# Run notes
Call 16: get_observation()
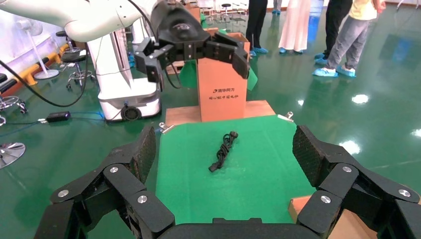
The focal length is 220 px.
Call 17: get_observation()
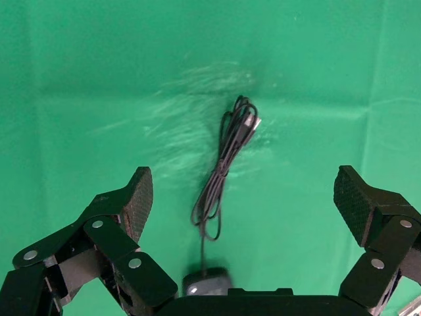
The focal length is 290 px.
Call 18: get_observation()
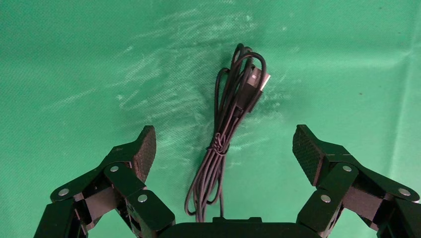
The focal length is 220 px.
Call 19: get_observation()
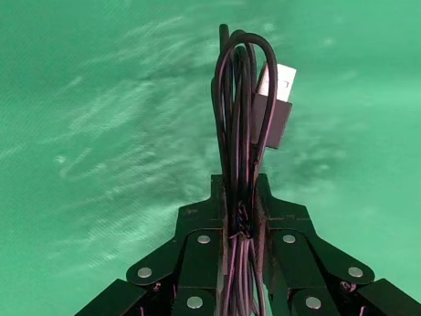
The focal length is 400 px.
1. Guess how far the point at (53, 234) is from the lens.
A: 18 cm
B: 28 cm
A: 18 cm
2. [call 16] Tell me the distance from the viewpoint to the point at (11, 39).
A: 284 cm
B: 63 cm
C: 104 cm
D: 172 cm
A: 284 cm
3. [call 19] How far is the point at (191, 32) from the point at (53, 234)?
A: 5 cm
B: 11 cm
B: 11 cm
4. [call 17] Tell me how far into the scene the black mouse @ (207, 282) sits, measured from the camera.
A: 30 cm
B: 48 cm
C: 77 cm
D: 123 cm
A: 30 cm
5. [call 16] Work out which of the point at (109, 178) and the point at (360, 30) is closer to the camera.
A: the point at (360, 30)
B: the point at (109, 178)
B: the point at (109, 178)
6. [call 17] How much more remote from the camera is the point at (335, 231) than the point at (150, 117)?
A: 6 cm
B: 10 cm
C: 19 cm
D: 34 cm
A: 6 cm
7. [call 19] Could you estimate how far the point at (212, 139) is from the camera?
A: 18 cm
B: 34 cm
A: 18 cm
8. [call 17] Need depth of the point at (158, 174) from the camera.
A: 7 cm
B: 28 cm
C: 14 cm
B: 28 cm
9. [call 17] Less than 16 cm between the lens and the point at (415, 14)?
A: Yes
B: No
B: No
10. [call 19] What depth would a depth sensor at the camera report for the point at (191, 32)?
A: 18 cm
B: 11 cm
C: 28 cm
A: 18 cm
